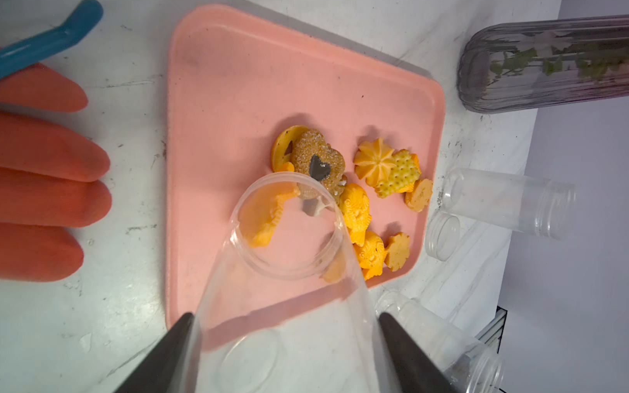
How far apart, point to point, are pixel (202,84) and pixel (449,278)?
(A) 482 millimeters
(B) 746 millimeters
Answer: (A)
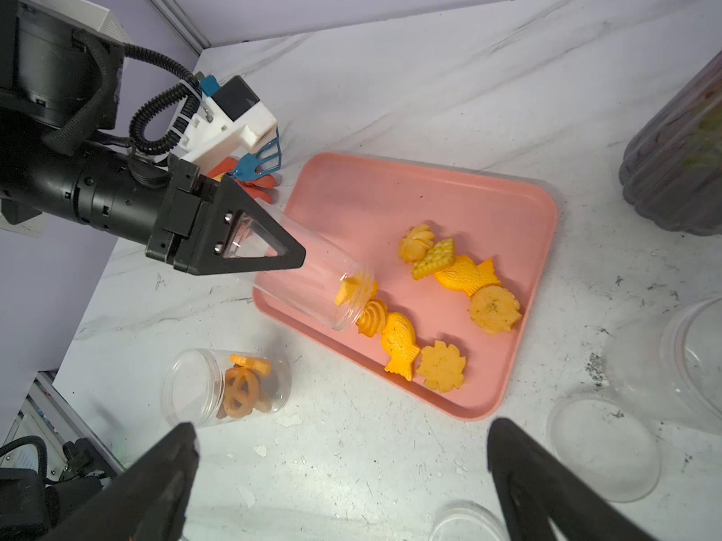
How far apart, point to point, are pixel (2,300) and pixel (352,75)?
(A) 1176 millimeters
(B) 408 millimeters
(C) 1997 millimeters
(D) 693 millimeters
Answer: (D)
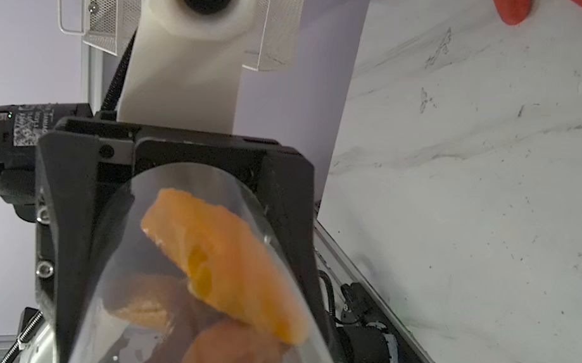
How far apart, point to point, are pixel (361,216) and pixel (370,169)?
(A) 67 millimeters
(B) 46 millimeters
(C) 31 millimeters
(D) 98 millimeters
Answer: (A)
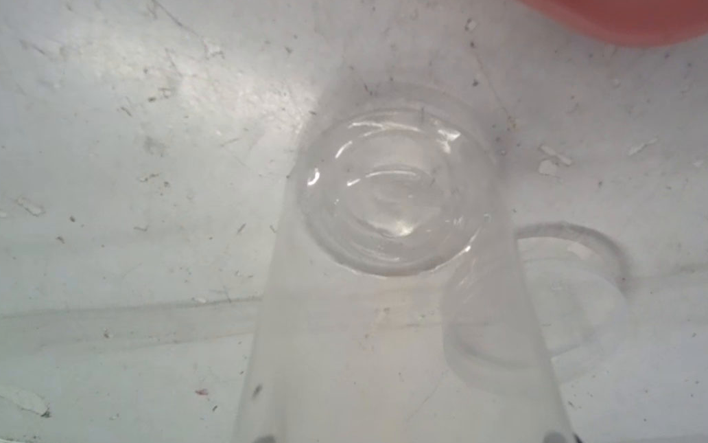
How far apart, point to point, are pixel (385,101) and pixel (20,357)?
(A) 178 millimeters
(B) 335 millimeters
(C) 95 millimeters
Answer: (A)
